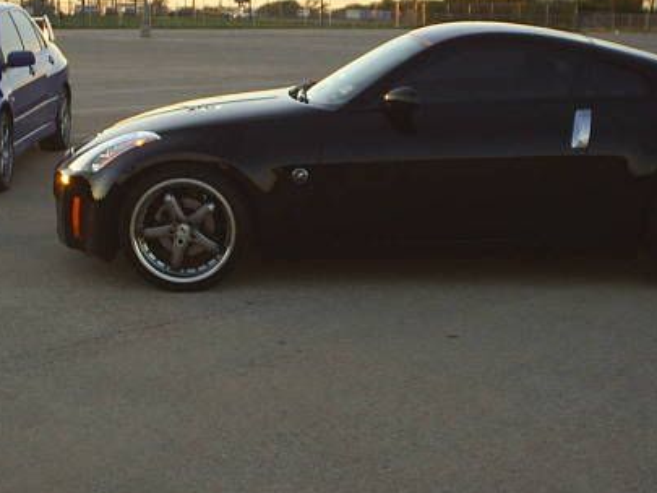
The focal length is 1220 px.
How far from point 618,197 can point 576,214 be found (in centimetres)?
23

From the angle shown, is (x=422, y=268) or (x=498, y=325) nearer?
(x=498, y=325)

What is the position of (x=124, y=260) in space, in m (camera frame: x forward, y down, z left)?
(6.67, 0.07, 1.12)

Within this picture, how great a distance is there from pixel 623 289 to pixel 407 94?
4.87ft

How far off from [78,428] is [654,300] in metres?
3.10

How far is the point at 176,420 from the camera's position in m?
4.31

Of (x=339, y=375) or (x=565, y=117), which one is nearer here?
(x=339, y=375)

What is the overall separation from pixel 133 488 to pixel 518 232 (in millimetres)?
3094

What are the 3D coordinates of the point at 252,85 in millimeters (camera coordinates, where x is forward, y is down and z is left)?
(20057, -2670, 1261)

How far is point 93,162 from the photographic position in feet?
20.7

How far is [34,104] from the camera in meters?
10.4

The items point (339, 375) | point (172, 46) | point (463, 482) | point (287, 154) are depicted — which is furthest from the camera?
point (172, 46)

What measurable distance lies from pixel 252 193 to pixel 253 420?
6.67ft

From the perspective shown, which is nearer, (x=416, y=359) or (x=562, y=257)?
(x=416, y=359)

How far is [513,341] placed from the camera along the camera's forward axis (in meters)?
5.32

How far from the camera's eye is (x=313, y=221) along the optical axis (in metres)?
6.17

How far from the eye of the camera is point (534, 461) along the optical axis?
3.97 m

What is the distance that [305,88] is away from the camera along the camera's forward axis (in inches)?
279

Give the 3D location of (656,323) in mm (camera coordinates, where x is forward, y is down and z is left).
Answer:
(5656, 350, -1500)

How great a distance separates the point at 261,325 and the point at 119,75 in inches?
714

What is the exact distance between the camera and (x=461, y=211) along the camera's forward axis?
6.22 metres

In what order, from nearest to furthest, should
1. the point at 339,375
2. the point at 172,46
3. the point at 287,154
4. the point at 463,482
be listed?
the point at 463,482, the point at 339,375, the point at 287,154, the point at 172,46

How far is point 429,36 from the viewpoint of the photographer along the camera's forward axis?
6565mm
